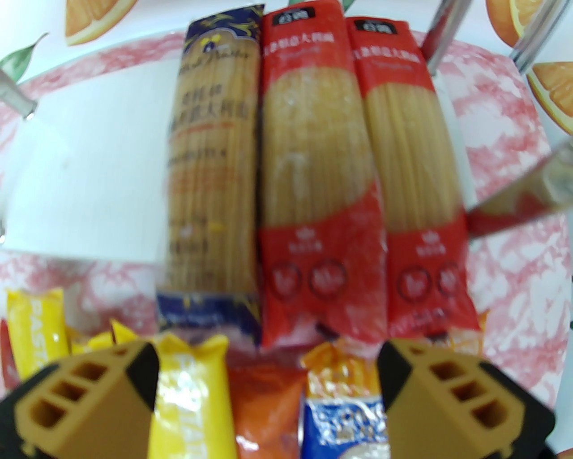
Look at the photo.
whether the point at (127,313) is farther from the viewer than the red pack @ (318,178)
Yes.

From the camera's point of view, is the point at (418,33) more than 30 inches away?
No.

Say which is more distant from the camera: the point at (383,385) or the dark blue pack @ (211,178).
The dark blue pack @ (211,178).

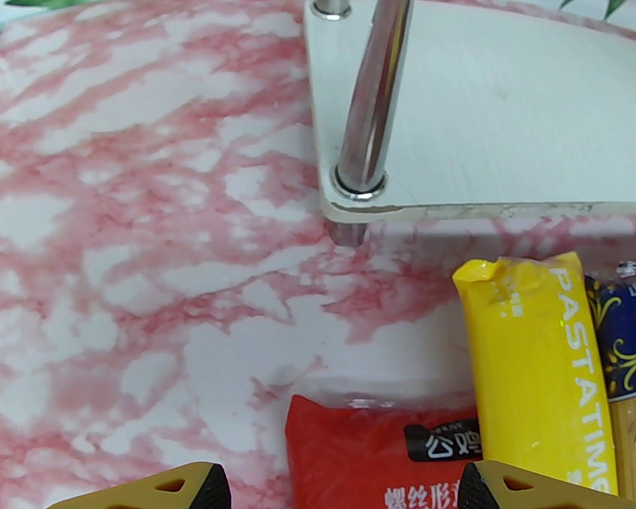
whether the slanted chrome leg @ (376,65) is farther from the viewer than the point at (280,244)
No.

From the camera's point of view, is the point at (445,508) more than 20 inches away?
No.

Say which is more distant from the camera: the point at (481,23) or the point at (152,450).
The point at (481,23).

